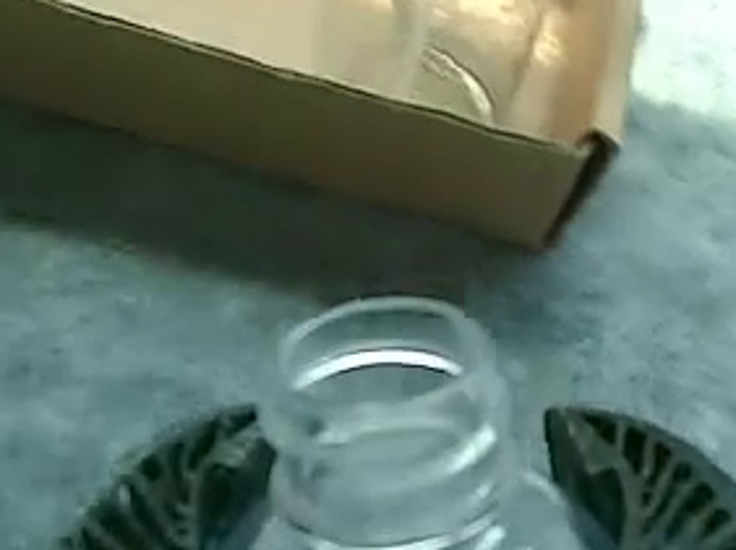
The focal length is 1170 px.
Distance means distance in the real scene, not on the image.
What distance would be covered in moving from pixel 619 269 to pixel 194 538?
0.15 meters

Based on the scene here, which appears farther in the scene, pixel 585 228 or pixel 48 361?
pixel 585 228

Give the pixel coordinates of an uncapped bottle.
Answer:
(384, 467)

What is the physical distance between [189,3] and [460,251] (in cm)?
8.0

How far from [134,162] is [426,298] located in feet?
0.21

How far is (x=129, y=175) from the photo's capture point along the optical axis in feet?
0.77

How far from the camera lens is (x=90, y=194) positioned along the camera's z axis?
233 millimetres

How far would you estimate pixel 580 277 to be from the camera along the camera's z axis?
23.7cm

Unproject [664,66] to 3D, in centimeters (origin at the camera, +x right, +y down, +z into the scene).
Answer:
(6.8, -4.8, 26.4)

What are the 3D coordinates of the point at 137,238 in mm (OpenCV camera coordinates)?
(-44, -7, 229)

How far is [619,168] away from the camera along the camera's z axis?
250 millimetres

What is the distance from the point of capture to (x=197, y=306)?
0.23m

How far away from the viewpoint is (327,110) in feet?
0.70

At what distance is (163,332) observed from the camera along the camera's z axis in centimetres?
22.2

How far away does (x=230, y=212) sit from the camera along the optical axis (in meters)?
0.23

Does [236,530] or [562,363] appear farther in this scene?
[562,363]

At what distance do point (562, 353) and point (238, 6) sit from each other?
103 mm
